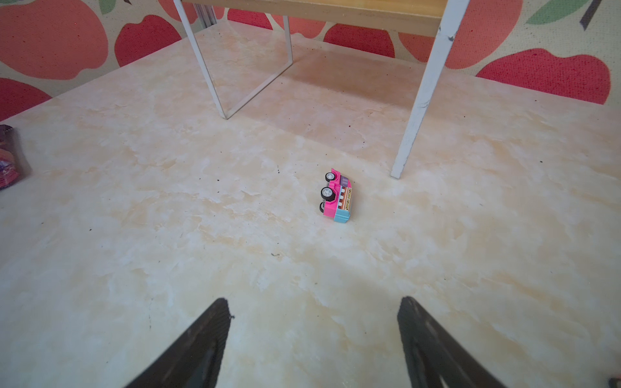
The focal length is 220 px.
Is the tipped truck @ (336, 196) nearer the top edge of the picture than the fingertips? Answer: Yep
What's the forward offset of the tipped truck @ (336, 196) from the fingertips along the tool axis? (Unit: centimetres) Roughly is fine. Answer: 14 centimetres
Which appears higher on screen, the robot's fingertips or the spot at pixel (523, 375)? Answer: The robot's fingertips
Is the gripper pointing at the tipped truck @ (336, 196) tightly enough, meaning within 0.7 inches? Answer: Nope
